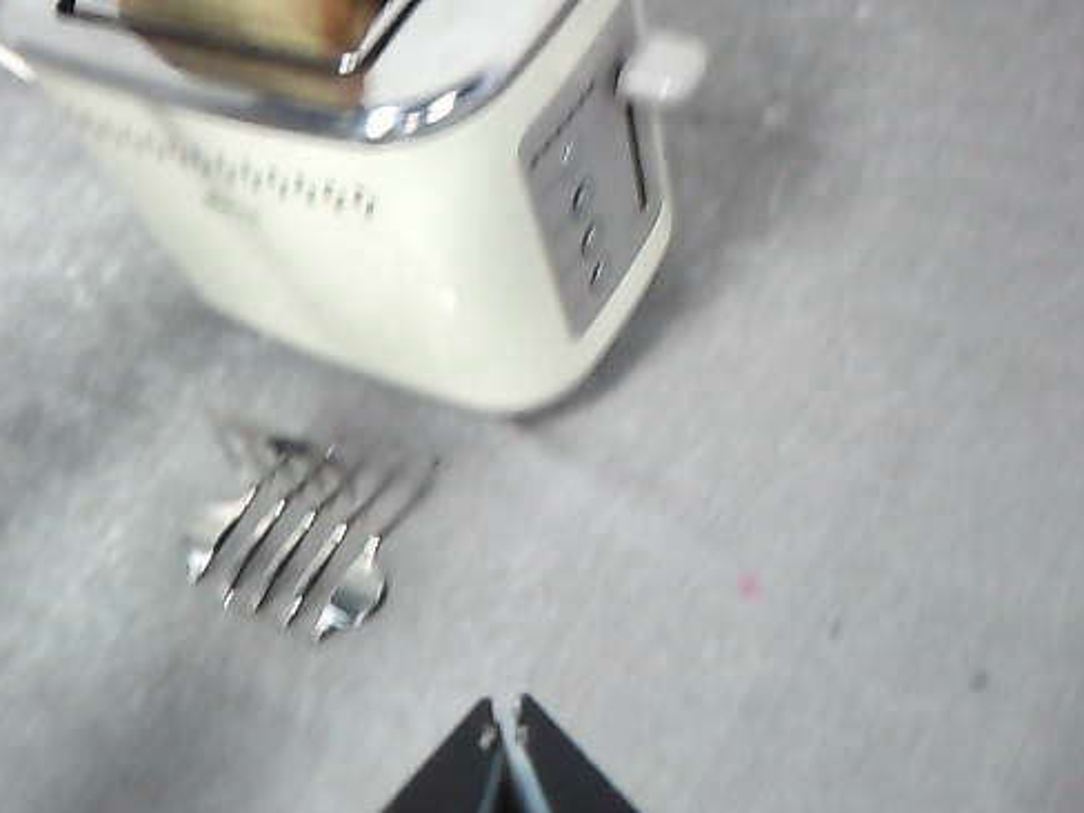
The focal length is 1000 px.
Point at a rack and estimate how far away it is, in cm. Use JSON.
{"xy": [294, 536], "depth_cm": 47.1}
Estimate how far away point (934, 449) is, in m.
0.415
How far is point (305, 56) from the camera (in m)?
0.339
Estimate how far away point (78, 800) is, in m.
0.436
